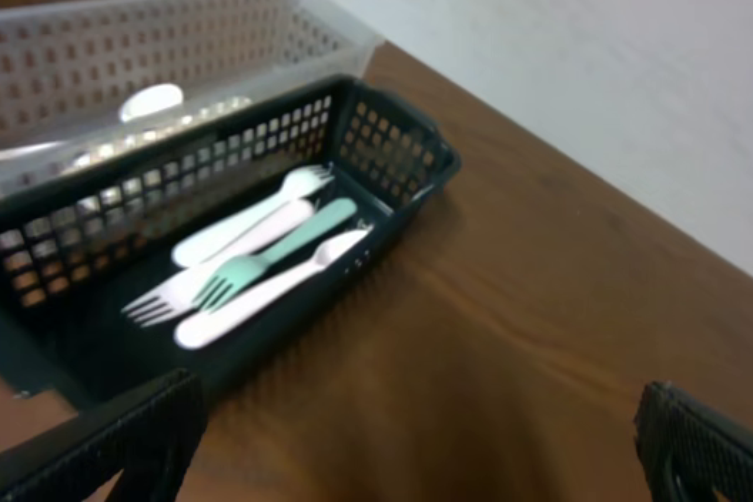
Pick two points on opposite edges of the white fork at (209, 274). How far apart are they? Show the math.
Real span ≈ 14.9 cm
Edges: (134, 322), (313, 209)
Span in the image = √((313 - 134)² + (322 - 209)²) = 212 px
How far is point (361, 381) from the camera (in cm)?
30.9
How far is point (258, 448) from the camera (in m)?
0.260
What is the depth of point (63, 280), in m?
0.252
